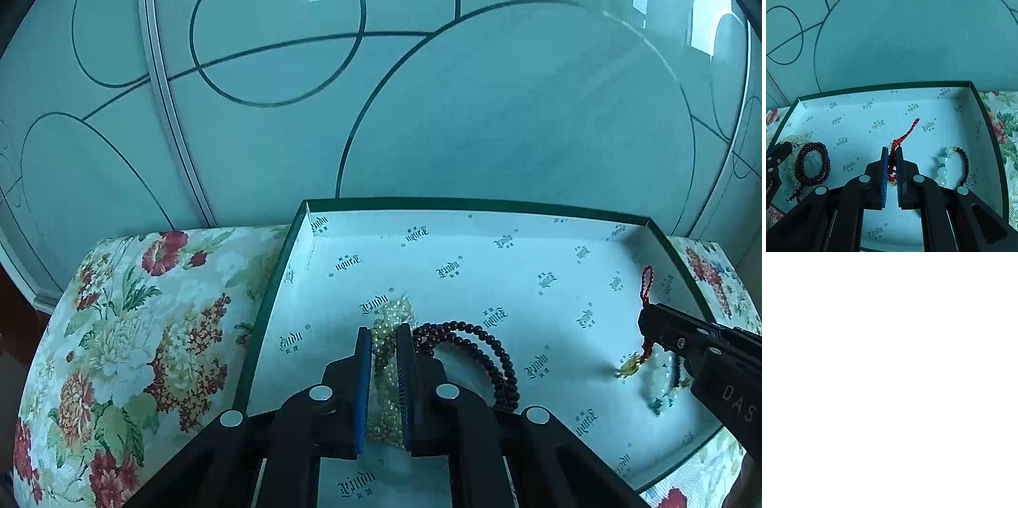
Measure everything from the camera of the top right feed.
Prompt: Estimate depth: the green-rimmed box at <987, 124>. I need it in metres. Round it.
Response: Along the camera's viewing axis, the green-rimmed box at <987, 124> is 0.14 metres out.

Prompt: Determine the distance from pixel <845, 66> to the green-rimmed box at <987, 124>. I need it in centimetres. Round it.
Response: The straight-line distance between pixel <845, 66> and the green-rimmed box at <987, 124> is 26 centimetres.

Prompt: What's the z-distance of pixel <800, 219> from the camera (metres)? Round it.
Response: The range from the camera to pixel <800, 219> is 0.05 metres.

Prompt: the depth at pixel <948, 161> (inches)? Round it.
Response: Along the camera's viewing axis, pixel <948, 161> is 6 inches out.

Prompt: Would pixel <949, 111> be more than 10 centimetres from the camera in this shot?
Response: Yes.

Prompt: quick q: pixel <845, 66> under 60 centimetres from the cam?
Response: Yes.

